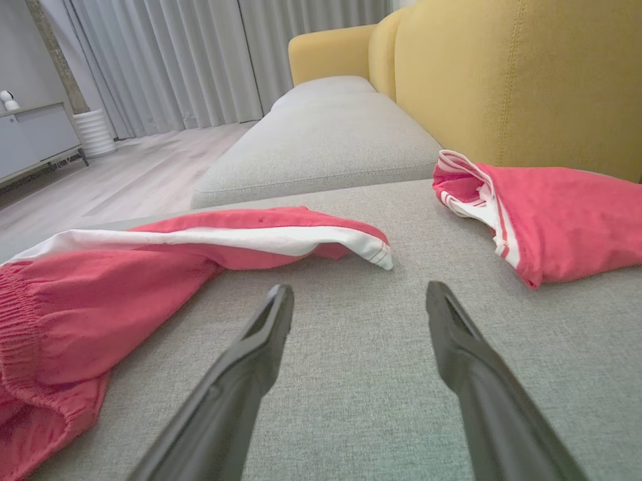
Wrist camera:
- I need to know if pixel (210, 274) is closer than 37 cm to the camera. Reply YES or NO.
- YES.
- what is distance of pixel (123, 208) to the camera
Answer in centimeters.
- 179.9 cm.
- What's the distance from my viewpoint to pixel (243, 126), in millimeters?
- 3597 mm.
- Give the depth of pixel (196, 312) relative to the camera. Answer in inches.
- 9.8 in.
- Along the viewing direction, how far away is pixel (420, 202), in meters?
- 0.366 m.
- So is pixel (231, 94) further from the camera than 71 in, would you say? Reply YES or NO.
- YES.
